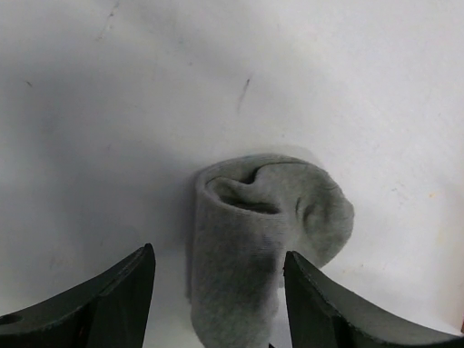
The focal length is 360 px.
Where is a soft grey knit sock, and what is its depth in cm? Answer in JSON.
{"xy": [264, 205], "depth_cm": 16.9}
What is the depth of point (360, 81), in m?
0.20
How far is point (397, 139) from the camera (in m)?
0.25
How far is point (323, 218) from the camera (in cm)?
19.9
